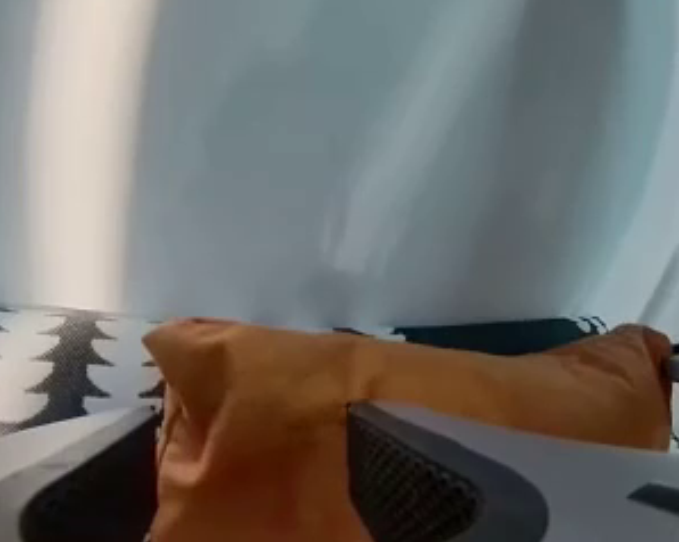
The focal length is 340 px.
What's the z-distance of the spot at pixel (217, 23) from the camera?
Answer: That's 14.7 cm.
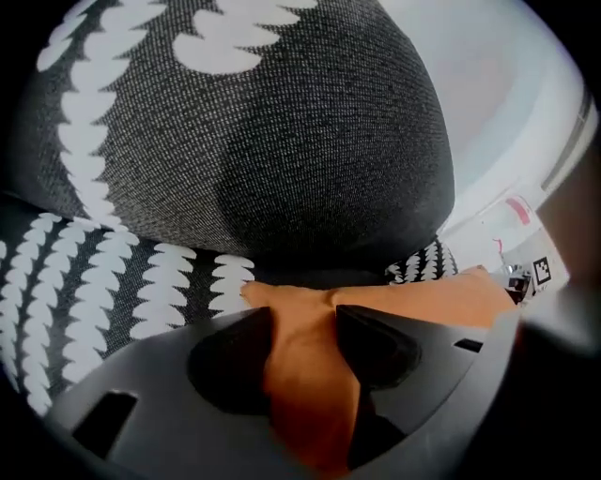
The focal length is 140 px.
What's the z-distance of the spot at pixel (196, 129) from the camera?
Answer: That's 5.5 cm.
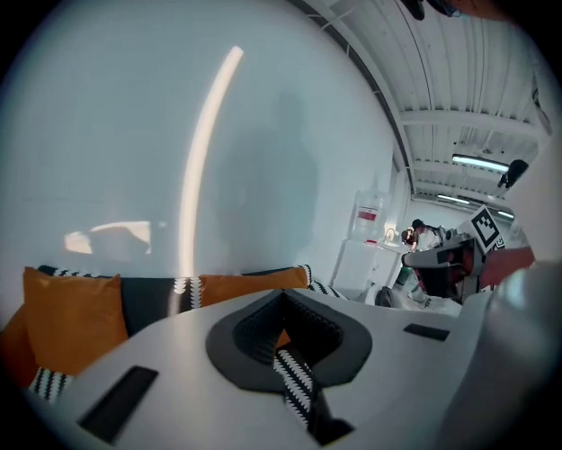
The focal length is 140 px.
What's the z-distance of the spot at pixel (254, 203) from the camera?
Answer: That's 60.9 cm.
